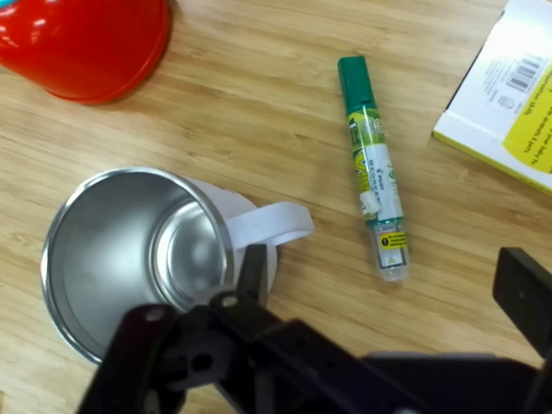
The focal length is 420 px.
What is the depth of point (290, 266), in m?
0.264
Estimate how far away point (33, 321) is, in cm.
29.9
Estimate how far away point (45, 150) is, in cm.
30.4
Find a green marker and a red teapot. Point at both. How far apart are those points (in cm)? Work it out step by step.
Green marker: at (380, 206), depth: about 23.8 cm
Red teapot: at (81, 45), depth: about 24.0 cm
Difference in the image plane: about 19.2 cm
Depth difference = 24.0 - 23.8 = 0.2 cm
Straight-line distance = sqrt(difference in the image plane^2 + depth difference^2) = sqrt(19.2^2 + 0.2^2) = 19.2 cm
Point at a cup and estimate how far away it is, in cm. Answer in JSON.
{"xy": [150, 234], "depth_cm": 27.0}
